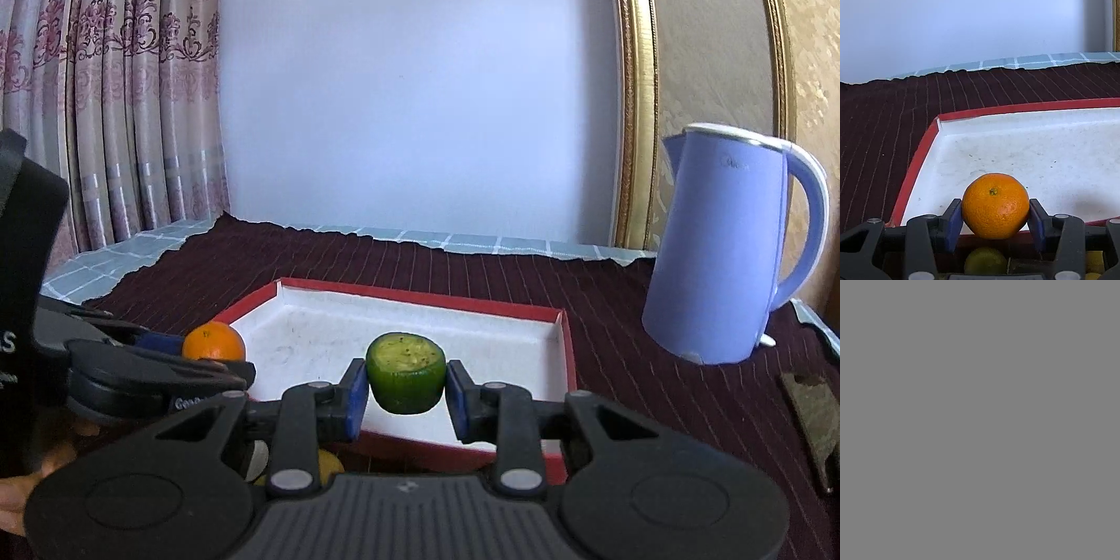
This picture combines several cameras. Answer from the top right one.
Width of the orange mandarin at (x=995, y=205) please.
Options: 3.7cm | 8.0cm

3.7cm

What's the z-distance of the red tray at (x=917, y=171) from the camera?
Options: 58.2cm | 26.2cm | 86.6cm | 39.1cm

26.2cm

Find the real distance, not the image one, between the red tray at (x=917, y=171) and the orange mandarin at (x=995, y=205).
Options: 31.8cm | 22.5cm | 15.9cm

15.9cm

I'd like the distance from the camera to the orange mandarin at (x=995, y=205).
Options: 39.5cm | 22.4cm | 12.7cm

12.7cm

